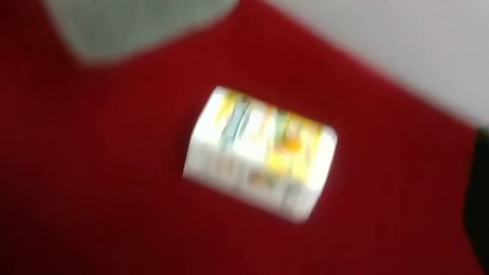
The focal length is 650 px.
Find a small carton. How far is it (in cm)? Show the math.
Position in the image: (266, 156)
Edge pixels: (195, 129), (325, 179)
Size in pixels = sqrt((325 - 195)**2 + (179 - 129)**2) = 139 px
Actual size ~ 8.5 cm
Depth = focal length * actual size / size in pixels = 650 * 8.5 / 139 = 39.7 cm
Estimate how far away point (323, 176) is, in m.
0.40
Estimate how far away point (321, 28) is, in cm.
51.9
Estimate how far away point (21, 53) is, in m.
0.45
